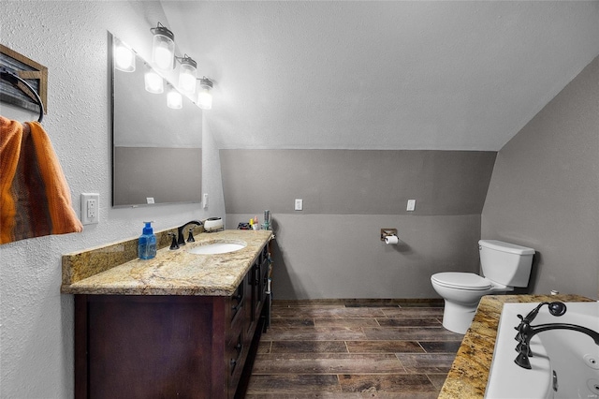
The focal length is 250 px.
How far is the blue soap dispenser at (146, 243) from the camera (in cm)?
116.7
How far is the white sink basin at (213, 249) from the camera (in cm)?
159.7
